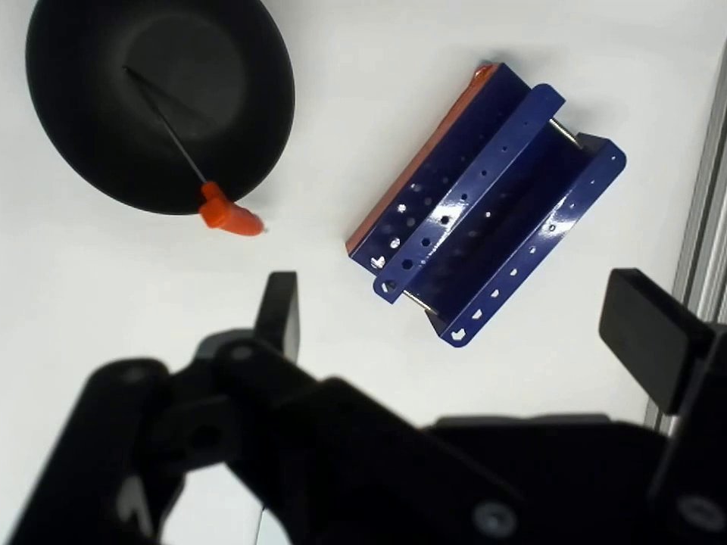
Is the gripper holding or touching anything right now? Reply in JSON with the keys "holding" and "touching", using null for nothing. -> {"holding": null, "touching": null}
Pixel (x=603, y=173) or pixel (x=706, y=131), farther from camera? Tell me briefly. -> Pixel (x=706, y=131), by depth.
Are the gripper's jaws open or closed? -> The gripper's jaws are wide open.
I want to know how far pixel (x=584, y=378) is from the camera. Use m. Tell me briefly. -> About 0.557 metres from the camera.
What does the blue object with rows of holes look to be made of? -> Painted metal
whats closer to the camera pixel (x=48, y=490) or pixel (x=712, y=42)
Answer in a sentence. -> Pixel (x=48, y=490) is closest.
Pixel (x=654, y=186) and the black bowl @ (x=77, y=136): which one is nearer to the camera? Answer in a sentence. -> It looks like the black bowl @ (x=77, y=136) is nearer.
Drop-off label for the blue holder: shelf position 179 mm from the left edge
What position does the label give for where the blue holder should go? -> The label says it should go 179 mm from the left edge of the shelf.
